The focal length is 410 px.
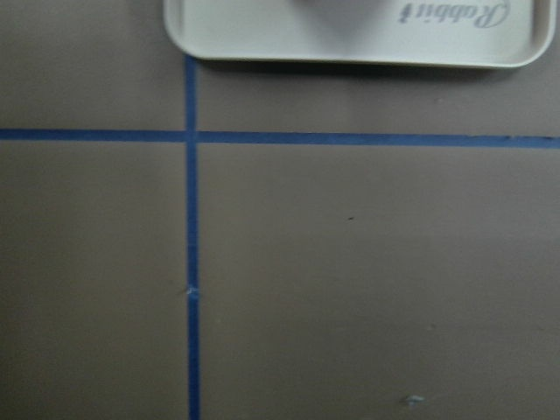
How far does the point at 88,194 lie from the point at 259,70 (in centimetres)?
18.2

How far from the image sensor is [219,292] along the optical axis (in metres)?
0.355

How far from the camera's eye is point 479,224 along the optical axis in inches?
13.53

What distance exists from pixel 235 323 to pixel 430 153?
22.1 centimetres

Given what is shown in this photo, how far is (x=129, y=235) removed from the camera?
0.355m

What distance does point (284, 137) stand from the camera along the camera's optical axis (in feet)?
1.132

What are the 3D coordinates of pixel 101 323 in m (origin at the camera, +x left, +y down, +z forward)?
(0.159, 0.098, 0.360)

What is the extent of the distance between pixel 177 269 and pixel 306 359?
0.452 ft

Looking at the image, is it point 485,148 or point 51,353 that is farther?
point 51,353

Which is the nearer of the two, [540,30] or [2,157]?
[540,30]

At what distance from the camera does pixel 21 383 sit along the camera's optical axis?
14.41 inches

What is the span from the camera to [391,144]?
0.342m

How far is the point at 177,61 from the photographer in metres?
0.344

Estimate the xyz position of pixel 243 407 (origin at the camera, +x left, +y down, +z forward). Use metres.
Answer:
(0.033, 0.173, 0.360)

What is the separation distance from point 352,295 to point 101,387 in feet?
0.780

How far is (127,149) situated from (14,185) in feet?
0.348

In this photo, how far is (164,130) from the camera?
348mm

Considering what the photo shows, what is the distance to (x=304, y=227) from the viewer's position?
0.349m

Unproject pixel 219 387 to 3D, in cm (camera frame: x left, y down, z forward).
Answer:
(5.4, 15.5, 36.0)

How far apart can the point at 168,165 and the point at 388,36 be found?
21.3cm
